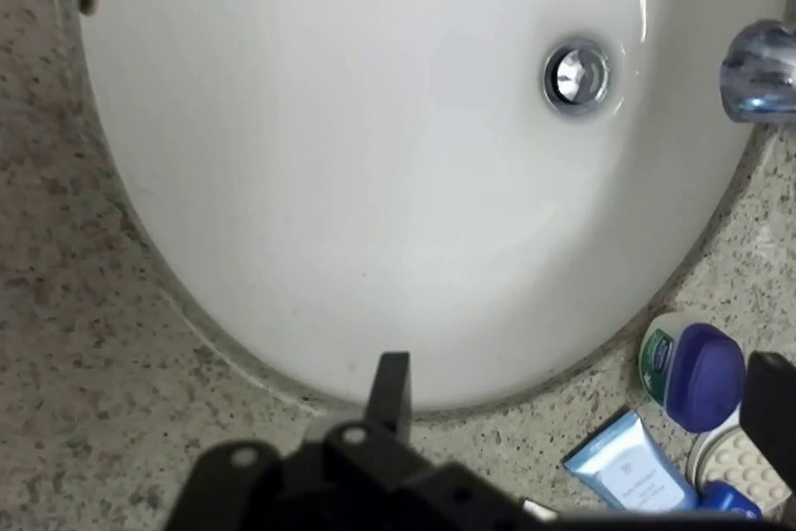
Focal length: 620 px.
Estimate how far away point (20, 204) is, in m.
0.27
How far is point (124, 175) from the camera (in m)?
0.28
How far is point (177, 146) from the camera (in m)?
0.29
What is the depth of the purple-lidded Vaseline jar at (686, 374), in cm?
32.6
